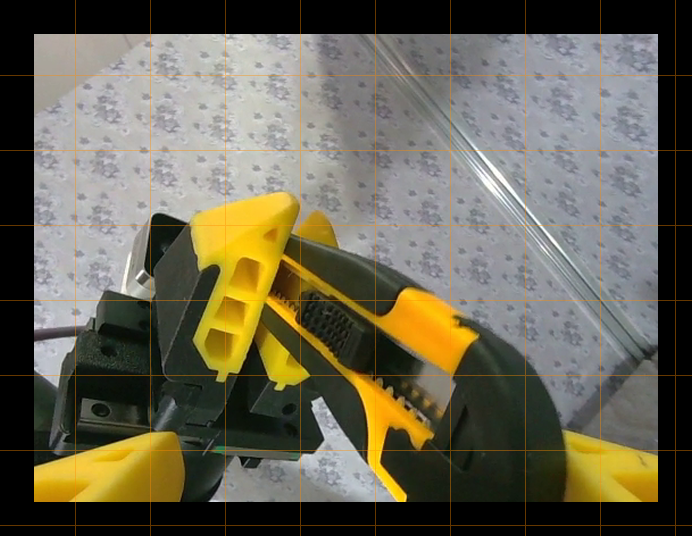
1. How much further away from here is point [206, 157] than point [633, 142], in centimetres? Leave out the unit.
17.6
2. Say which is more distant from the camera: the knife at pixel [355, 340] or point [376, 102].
point [376, 102]
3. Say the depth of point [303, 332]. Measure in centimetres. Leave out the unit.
12.5
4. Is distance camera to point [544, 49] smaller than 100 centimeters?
yes
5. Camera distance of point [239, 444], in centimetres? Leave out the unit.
16.4
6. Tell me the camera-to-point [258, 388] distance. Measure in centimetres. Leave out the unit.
16.2
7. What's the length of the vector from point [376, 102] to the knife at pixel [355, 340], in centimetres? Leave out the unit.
72.8
